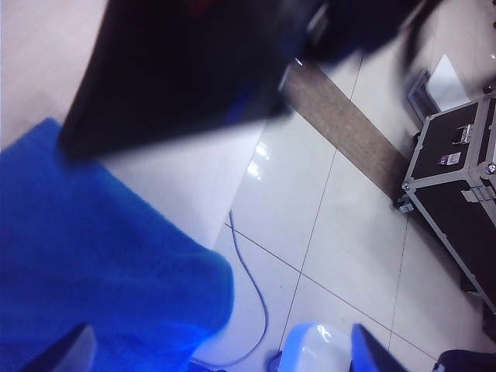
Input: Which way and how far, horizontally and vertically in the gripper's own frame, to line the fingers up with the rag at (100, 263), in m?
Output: Shift 0.074 m to the left and 0.049 m down.
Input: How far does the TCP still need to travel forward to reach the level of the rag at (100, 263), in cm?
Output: Looks like 8.1 cm.
